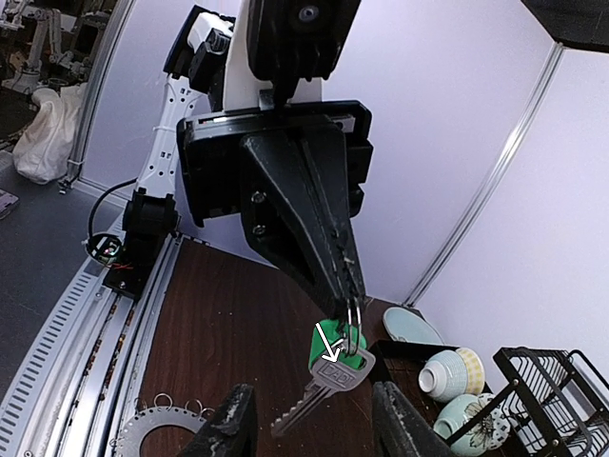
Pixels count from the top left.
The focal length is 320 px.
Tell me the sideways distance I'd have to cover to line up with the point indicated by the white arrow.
0.3 in right
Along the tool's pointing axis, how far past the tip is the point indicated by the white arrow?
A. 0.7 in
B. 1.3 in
A. 0.7 in
